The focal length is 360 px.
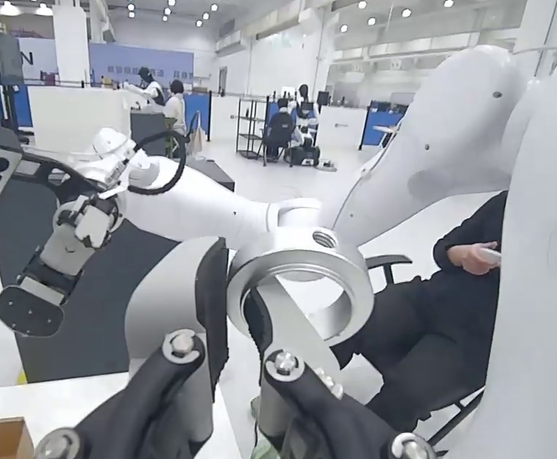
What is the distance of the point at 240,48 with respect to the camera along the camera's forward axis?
693.9 centimetres

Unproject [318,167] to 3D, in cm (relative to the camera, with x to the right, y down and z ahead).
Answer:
(61.2, -95.8, 578.7)

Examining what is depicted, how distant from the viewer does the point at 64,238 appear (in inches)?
11.95

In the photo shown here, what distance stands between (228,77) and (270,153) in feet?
6.76

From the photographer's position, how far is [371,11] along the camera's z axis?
7003mm

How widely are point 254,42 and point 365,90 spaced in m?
2.24

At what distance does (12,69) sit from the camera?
459.1cm

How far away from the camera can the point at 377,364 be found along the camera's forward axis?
1.21 metres

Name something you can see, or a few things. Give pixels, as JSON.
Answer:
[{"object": "silver metal ring", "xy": [356, 303]}]

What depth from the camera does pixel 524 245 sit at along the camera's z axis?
27.7 cm

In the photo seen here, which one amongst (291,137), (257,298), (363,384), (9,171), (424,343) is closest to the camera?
(257,298)

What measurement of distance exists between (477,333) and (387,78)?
6.83 metres

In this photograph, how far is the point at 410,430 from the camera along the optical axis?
3.324 feet

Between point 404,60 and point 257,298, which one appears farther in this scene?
point 404,60

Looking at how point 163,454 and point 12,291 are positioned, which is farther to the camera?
point 12,291

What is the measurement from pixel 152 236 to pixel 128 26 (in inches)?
283.65

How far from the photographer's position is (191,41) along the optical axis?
686.8 cm

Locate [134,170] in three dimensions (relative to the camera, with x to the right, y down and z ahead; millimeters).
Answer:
(-173, -72, 420)
